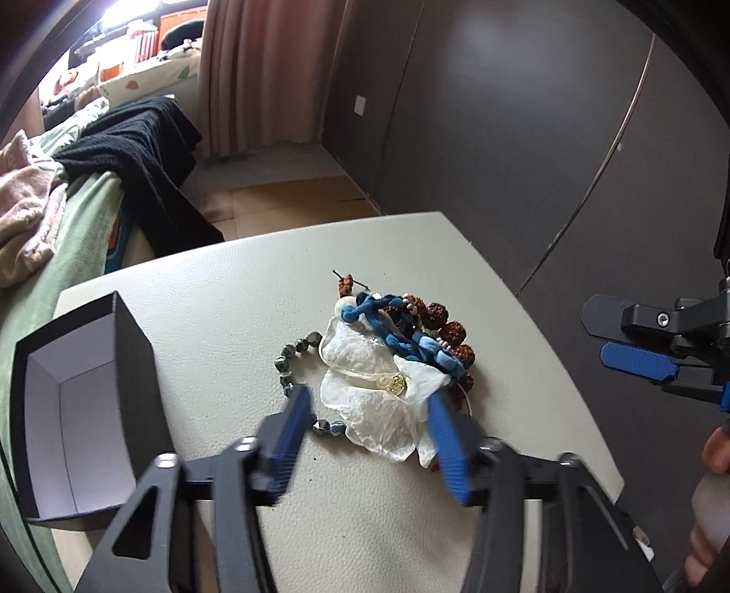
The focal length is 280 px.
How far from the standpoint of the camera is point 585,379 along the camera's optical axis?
46.4 centimetres

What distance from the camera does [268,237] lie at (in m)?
0.237

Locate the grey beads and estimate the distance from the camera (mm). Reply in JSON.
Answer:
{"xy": [287, 365], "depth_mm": 167}

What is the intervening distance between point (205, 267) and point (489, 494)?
0.780ft

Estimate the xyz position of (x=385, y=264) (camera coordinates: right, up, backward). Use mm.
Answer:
(16, 46, -241)

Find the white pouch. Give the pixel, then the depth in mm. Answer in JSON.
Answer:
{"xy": [365, 410], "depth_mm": 118}

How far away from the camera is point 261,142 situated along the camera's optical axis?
120.6 centimetres

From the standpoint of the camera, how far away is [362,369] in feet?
0.439

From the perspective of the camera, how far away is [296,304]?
0.655ft

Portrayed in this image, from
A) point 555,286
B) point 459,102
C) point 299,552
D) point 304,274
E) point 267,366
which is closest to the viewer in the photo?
point 299,552

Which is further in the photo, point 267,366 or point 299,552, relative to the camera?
point 267,366

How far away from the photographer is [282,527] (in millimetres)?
112

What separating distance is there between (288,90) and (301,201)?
67.8 centimetres

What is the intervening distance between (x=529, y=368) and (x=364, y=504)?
163 millimetres

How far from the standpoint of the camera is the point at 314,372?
0.172 metres

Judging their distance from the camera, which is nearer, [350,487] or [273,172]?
[350,487]

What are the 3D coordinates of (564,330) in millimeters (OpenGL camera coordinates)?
(430, -30, -504)

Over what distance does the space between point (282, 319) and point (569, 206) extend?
561 millimetres

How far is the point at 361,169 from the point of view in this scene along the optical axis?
111.8 centimetres
